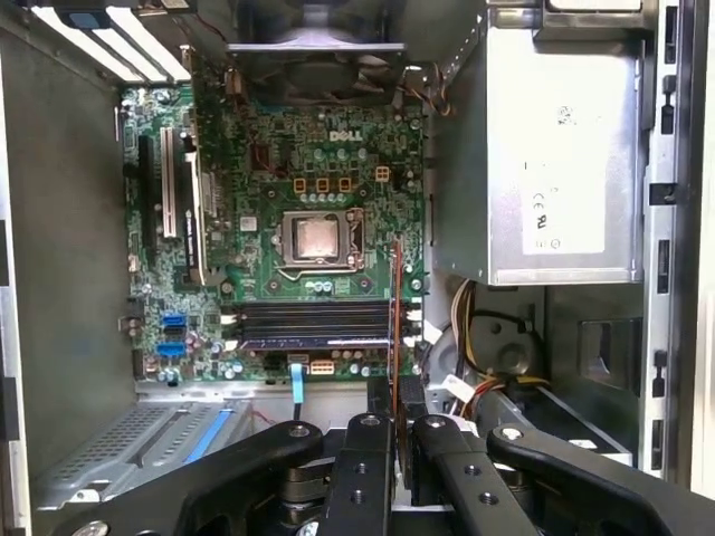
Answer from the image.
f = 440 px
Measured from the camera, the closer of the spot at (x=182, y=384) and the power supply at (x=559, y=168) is the power supply at (x=559, y=168).
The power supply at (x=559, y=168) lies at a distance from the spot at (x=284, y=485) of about 20.0 cm.
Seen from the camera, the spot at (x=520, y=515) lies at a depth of 7.3 cm.
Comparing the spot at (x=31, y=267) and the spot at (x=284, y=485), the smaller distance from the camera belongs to the spot at (x=284, y=485).
